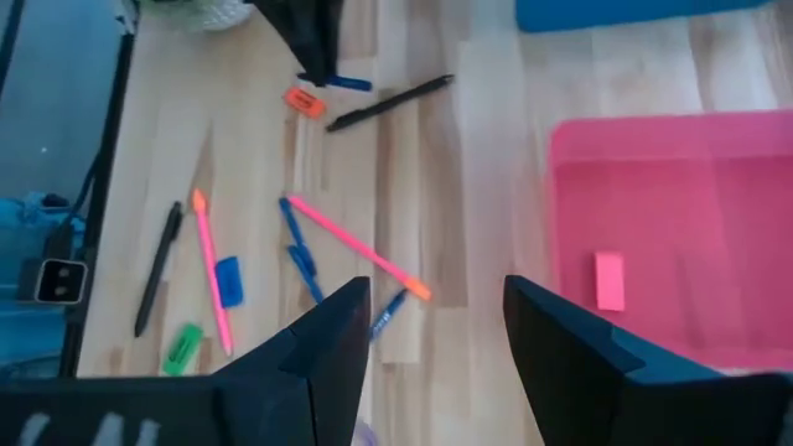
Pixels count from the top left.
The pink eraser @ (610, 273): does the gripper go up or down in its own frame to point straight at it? down
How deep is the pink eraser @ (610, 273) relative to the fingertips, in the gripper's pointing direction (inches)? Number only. 8.4
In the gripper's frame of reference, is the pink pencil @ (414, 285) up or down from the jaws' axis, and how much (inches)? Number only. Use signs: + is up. -5.1
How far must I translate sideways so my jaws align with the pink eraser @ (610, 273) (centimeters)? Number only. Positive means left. -16.7
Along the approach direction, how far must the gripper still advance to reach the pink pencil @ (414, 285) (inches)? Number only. 9.3
